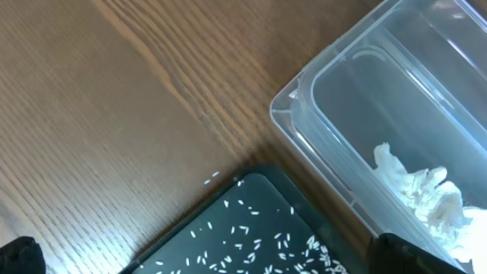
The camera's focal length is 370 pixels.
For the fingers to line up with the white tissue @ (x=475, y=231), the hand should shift 22.2 centimeters right.
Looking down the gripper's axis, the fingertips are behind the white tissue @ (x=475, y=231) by 15.9 centimeters.
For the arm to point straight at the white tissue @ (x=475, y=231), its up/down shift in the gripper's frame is 13.6 centimeters down.
